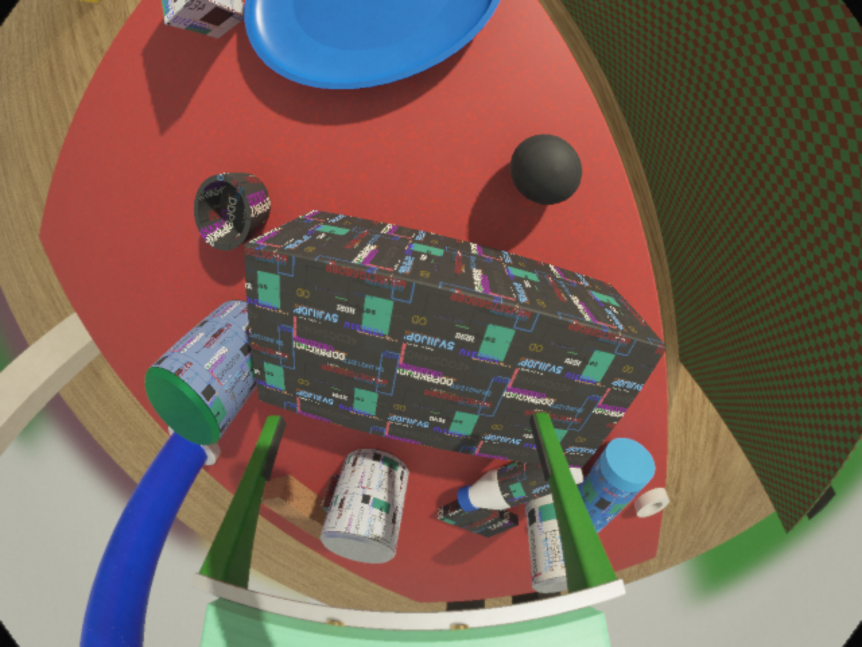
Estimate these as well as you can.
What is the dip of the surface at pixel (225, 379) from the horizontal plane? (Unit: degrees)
around 90 deg
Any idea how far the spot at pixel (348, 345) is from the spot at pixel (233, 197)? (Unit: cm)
around 16 cm
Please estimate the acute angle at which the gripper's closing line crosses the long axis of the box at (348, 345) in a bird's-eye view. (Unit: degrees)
around 13 deg
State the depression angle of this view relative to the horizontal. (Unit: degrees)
around 60 deg
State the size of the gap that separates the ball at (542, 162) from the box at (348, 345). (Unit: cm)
around 4 cm
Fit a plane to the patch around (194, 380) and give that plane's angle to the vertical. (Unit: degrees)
around 1 deg
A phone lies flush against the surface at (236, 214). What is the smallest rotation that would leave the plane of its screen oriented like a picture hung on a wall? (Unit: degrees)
around 90 deg
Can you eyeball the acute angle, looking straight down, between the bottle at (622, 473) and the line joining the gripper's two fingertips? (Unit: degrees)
around 83 deg
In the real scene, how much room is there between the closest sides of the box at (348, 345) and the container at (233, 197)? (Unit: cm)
around 3 cm
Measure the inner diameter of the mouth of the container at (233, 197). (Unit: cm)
around 5 cm
